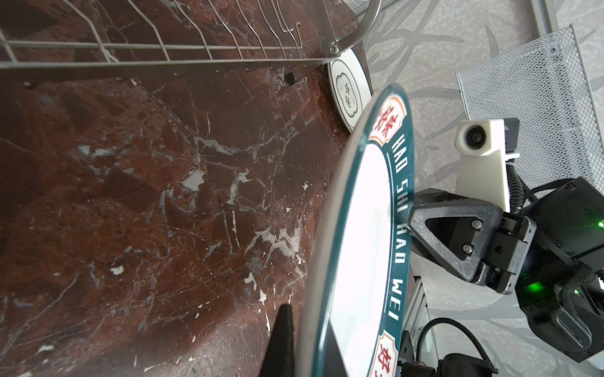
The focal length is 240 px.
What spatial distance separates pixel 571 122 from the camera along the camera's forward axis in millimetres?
461

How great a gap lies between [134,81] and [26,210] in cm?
10.1

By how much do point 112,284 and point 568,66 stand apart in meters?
0.746

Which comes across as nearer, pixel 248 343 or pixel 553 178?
pixel 248 343

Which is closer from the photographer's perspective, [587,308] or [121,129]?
[121,129]

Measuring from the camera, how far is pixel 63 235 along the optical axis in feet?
0.471

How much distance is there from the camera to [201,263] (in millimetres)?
204

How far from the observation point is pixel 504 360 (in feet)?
2.033

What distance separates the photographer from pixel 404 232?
215mm

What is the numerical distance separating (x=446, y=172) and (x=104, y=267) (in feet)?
2.312

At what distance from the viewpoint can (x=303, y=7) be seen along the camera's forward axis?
1.366ft

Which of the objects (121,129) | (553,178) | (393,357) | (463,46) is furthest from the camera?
(463,46)

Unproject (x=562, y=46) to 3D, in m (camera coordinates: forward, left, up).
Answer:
(0.441, -0.498, 0.255)

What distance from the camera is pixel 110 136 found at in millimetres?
168

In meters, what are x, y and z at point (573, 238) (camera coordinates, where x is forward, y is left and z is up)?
(0.213, -0.246, -0.042)

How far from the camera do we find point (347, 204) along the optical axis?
8.3 centimetres

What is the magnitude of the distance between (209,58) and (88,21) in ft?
0.299

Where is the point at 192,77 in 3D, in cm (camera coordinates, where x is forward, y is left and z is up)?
(22.3, 10.0, 9.5)

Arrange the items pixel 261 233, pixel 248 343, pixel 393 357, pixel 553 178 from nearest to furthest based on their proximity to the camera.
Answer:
pixel 393 357
pixel 248 343
pixel 261 233
pixel 553 178

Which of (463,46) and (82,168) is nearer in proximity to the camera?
(82,168)

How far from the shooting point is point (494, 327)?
62.2 cm

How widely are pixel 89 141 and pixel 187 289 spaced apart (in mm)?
116

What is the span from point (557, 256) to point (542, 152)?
41.7 cm
